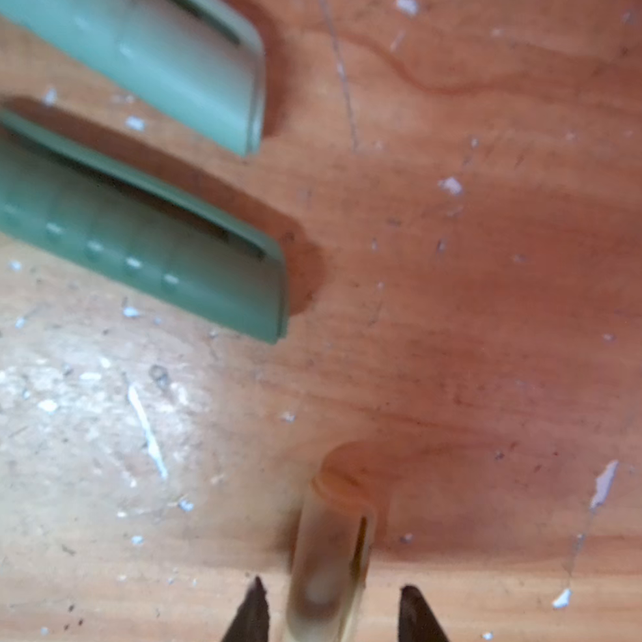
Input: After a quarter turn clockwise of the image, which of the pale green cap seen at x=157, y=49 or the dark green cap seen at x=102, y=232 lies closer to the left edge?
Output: the dark green cap
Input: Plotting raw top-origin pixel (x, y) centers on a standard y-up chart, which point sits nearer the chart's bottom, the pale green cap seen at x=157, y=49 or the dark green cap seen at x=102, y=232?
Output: the pale green cap
